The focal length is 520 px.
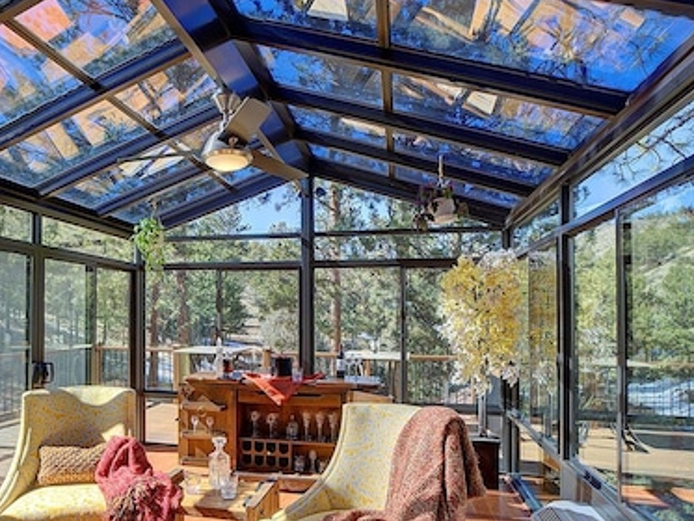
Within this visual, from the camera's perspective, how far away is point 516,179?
15.3 feet

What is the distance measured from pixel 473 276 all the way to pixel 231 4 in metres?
2.54

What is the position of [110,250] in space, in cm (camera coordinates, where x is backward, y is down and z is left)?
(-557, -11, 268)

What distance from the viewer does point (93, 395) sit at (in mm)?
3244

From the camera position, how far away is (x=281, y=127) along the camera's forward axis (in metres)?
4.69

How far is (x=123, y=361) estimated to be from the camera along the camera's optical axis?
5.73 m

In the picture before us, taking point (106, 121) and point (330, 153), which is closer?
point (106, 121)

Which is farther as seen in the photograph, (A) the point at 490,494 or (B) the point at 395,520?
(A) the point at 490,494

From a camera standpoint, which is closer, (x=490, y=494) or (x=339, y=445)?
(x=339, y=445)

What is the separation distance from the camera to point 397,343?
18.2ft

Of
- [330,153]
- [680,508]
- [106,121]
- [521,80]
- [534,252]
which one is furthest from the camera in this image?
[330,153]

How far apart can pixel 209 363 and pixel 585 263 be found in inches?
154

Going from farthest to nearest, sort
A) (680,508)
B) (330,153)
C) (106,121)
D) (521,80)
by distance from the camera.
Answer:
(330,153) → (106,121) → (521,80) → (680,508)

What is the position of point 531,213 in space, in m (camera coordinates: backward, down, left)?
(-4.76, -0.39, -1.56)

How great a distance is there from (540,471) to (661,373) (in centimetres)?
267

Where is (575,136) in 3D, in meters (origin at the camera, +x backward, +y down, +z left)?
(-3.55, -0.76, -1.41)

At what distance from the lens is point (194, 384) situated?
482cm

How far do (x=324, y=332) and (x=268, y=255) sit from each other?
1077 millimetres

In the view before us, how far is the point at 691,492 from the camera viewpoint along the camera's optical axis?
2218 mm

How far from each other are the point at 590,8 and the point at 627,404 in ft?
6.15

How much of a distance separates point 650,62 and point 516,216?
2.71 m

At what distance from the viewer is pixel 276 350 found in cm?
567

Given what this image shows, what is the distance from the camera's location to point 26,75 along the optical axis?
2.97m
